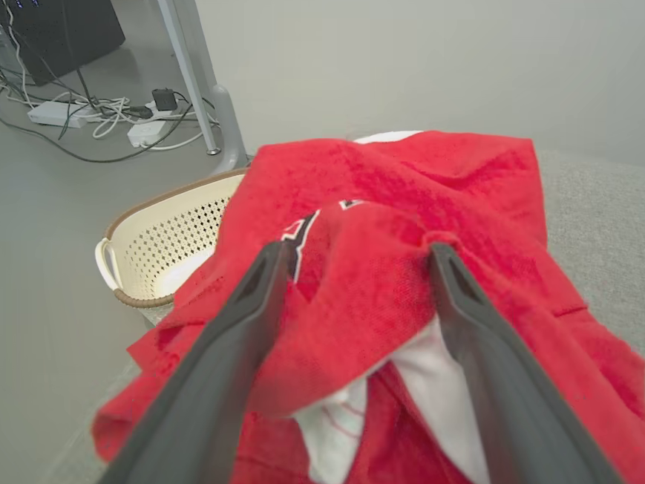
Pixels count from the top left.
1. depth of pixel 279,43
67 cm
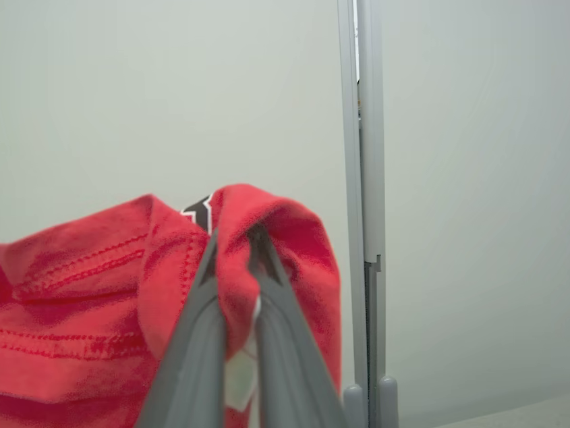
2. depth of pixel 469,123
67 cm
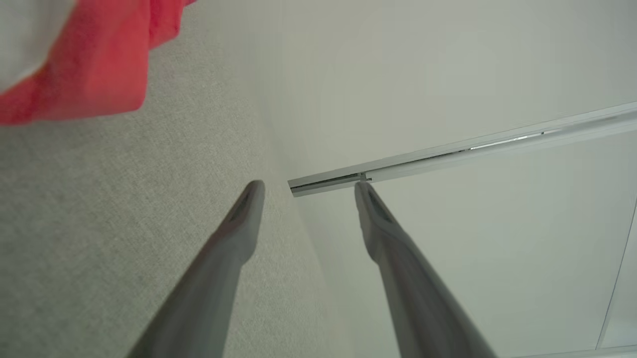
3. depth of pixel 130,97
11 cm
